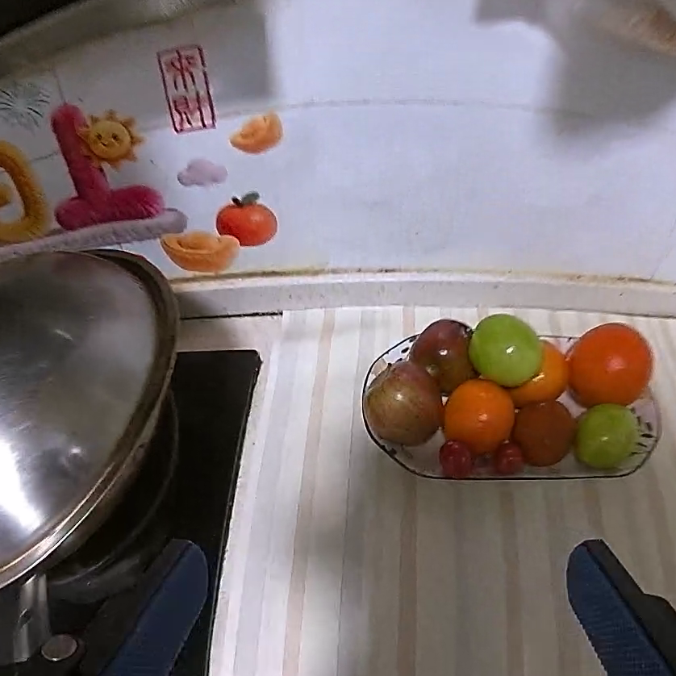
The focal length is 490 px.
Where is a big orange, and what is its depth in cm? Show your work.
Position in the image: (477, 413)
Opposite edges: (448, 399), (511, 432)
Apparent size = √((511 - 448)² + (432 - 399)²) = 71 px
Actual size ≈ 5.7 cm
Depth = focal length · actual size / apparent size = 490 · 5.7 / 71 = 39.3 cm
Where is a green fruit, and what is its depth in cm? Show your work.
Position in the image: (503, 344)
Opposite edges: (474, 332), (539, 369)
Apparent size = √((539 - 474)² + (369 - 332)²) = 75 px
Actual size ≈ 6.0 cm
Depth = focal length · actual size / apparent size = 490 · 6.0 / 75 = 39.2 cm
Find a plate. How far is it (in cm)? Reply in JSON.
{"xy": [419, 461], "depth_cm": 40.4}
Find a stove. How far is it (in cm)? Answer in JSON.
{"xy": [181, 493], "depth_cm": 40.2}
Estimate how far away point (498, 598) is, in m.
0.35
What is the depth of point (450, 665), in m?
0.32
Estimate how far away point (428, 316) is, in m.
0.52
